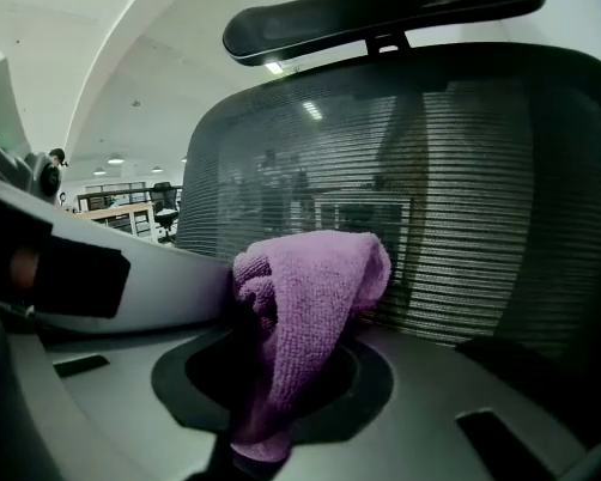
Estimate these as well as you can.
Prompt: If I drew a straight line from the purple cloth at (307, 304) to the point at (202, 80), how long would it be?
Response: Close to 443.9 cm.

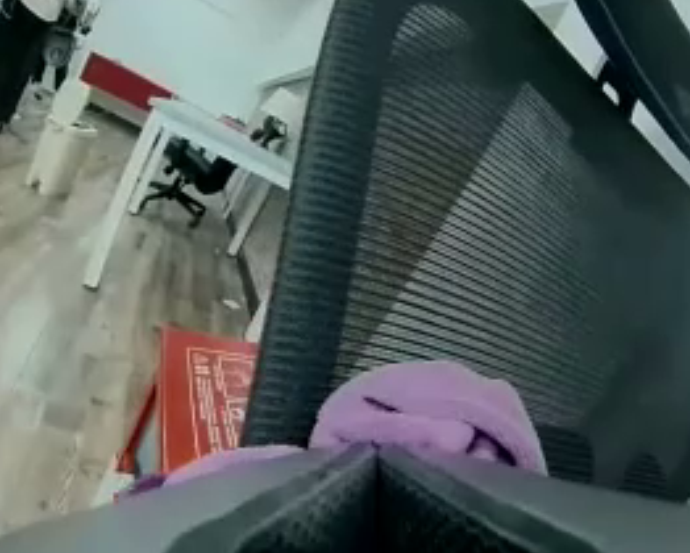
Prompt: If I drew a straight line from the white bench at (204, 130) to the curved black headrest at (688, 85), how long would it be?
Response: Close to 144.6 cm.

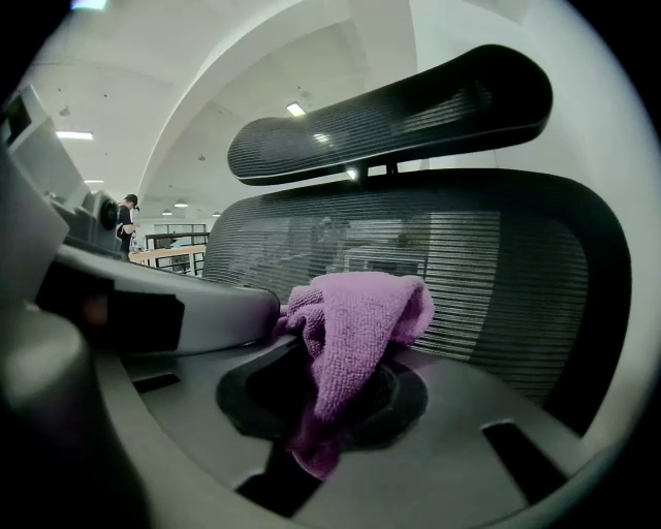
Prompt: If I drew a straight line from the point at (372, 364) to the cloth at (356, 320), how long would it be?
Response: Close to 2.3 cm.

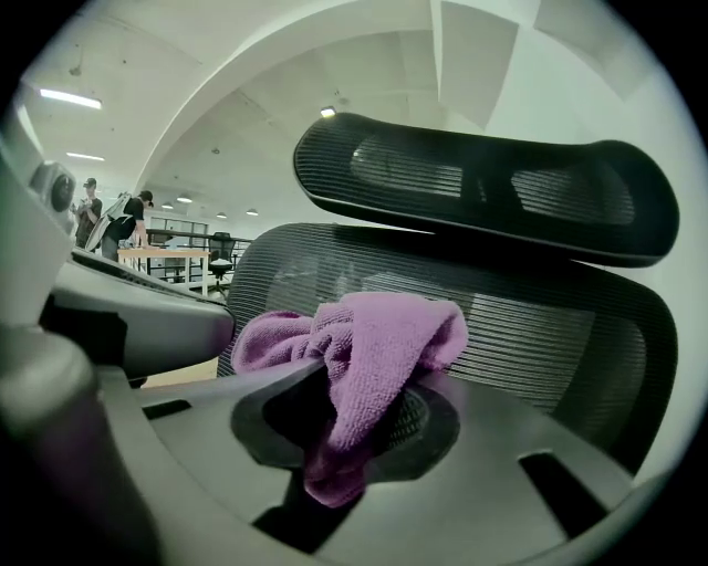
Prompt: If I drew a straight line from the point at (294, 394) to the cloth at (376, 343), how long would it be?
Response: Close to 4.5 cm.

